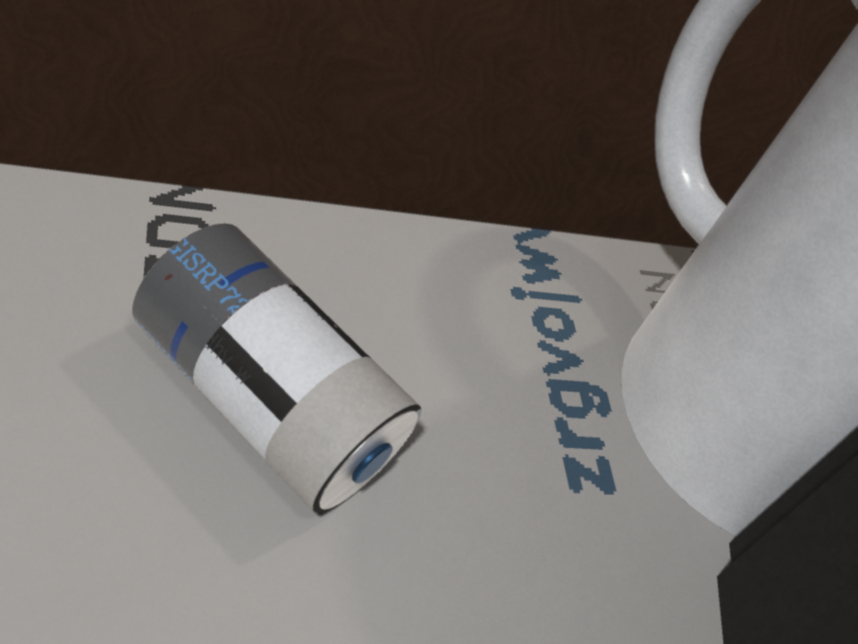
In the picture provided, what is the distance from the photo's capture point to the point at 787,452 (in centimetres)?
18.7

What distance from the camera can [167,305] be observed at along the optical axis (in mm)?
178

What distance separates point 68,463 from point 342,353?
0.05m

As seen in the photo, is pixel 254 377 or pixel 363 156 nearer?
pixel 254 377

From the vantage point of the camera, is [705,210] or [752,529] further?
[705,210]

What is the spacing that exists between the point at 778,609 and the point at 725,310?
0.175ft

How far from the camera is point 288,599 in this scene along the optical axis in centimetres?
17.2

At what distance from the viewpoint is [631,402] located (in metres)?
0.22

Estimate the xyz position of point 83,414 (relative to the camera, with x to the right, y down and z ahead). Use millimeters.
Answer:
(-62, 17, 182)

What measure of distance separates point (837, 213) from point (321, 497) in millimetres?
96

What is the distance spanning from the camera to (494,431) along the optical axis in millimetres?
206

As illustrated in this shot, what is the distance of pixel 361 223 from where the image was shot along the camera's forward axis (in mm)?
232

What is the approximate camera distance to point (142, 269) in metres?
0.21

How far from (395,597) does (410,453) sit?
30mm

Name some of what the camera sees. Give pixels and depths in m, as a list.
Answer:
- battery (274, 364): 0.171 m

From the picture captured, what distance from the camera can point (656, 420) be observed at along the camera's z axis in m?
0.21

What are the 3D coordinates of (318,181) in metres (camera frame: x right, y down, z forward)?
(-0.059, -0.075, 0.546)

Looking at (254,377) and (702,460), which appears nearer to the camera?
(254,377)
